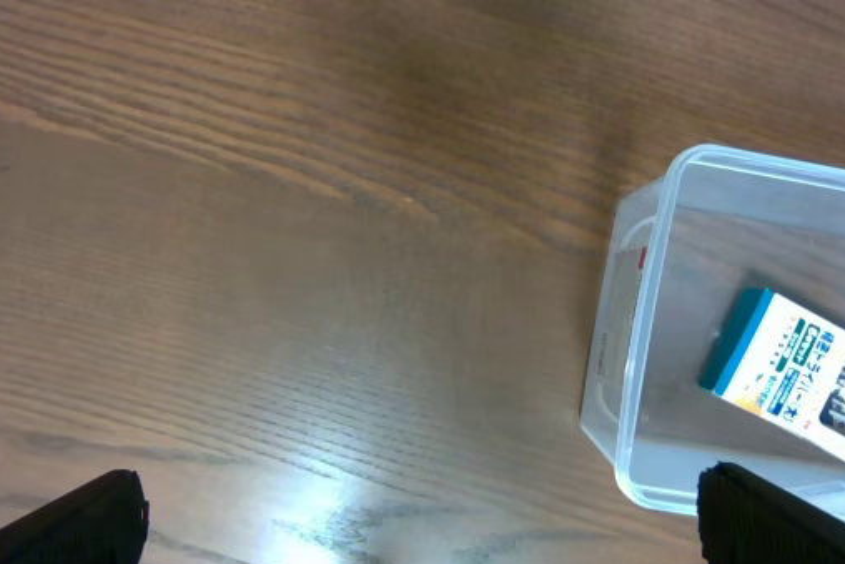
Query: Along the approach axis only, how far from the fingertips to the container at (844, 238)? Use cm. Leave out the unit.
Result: 28.7
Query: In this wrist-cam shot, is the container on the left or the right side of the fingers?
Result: right
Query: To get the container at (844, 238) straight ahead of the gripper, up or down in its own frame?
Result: down
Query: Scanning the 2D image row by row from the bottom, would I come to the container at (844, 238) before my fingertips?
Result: no
